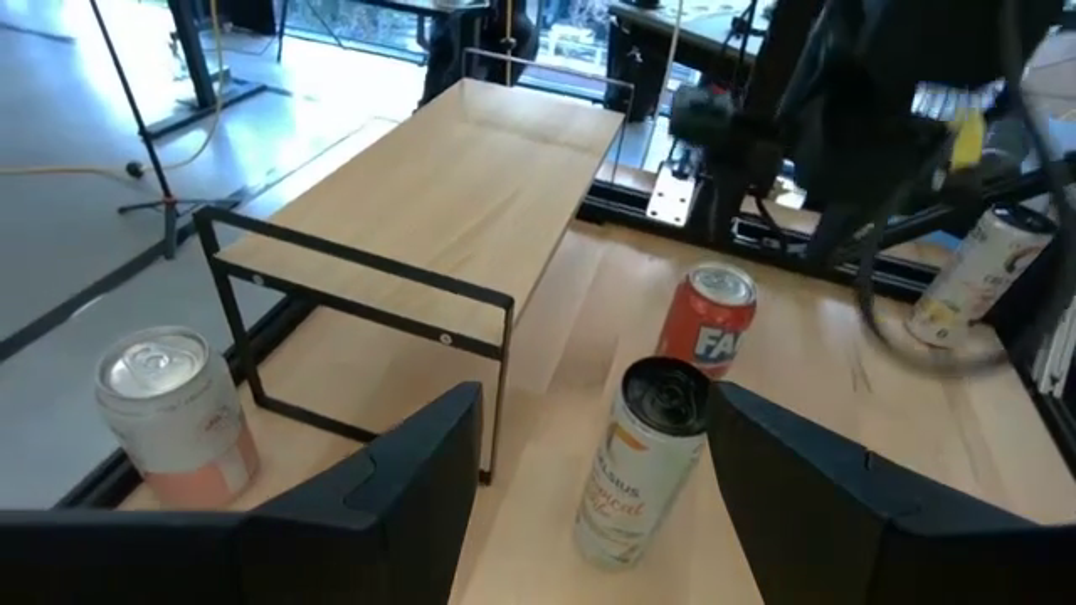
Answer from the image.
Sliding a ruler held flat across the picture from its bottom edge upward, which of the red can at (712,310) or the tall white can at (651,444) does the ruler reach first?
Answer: the tall white can
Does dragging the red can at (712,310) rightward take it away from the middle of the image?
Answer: yes
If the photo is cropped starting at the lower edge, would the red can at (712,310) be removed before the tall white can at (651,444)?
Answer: no
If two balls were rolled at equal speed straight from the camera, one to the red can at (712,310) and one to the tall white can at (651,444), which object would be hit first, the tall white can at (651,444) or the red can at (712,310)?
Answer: the tall white can
